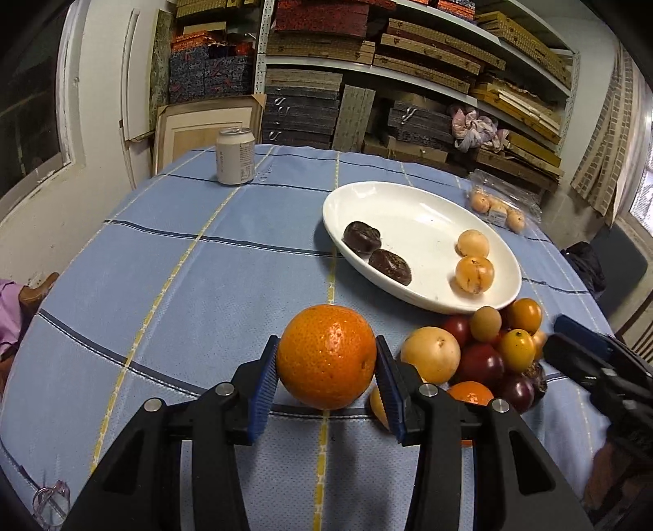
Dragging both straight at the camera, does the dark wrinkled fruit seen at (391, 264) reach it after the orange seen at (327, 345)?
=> yes
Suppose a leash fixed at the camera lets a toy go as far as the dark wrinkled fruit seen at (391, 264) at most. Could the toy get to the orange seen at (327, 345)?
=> yes
